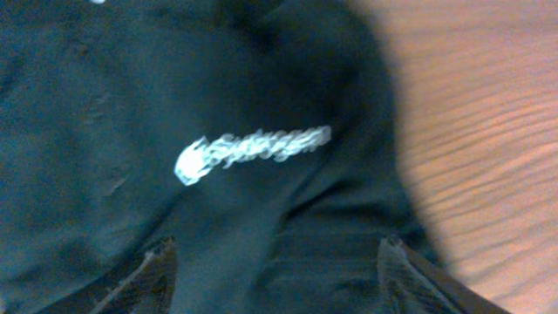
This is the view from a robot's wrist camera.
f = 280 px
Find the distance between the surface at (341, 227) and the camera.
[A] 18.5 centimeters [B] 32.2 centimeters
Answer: A
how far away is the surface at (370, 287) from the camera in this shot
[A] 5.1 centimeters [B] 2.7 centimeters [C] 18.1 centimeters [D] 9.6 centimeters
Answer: C
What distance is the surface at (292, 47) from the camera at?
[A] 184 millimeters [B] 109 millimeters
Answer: A
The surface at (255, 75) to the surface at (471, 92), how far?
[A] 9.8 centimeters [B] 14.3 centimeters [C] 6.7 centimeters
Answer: B
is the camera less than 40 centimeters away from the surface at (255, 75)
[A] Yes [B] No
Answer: A
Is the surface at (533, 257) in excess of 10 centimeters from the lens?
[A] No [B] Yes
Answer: B
